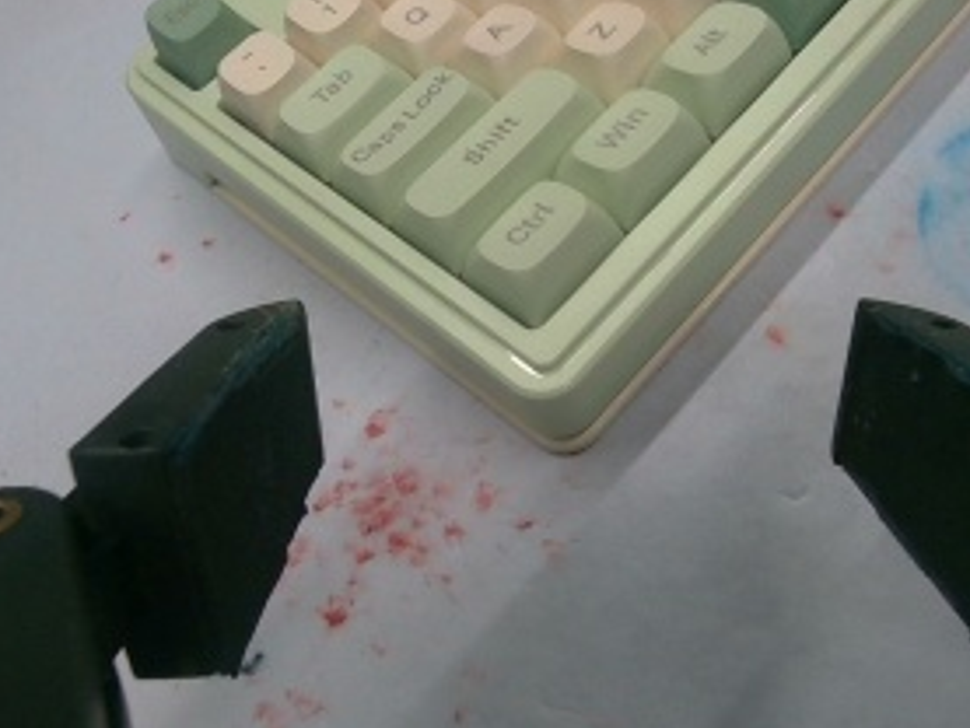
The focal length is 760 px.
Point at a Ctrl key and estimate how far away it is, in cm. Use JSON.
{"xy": [544, 225], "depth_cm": 12.2}
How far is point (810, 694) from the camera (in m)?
0.11
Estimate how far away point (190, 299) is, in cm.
17.7
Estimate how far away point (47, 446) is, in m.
0.17
